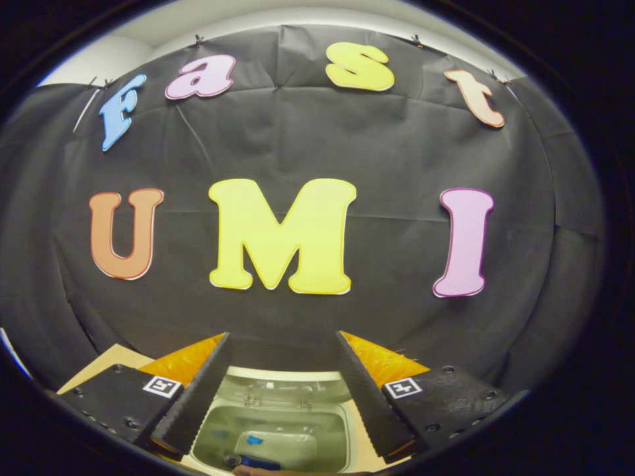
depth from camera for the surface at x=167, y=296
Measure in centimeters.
44.8 centimeters
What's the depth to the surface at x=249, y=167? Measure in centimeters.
45.6 centimeters
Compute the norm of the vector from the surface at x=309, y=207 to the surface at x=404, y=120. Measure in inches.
14.4 inches
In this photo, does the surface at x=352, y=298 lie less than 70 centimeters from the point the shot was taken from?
yes
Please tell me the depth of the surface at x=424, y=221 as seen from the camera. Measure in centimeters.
44.8 centimeters
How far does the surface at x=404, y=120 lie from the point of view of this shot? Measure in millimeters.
427 millimeters
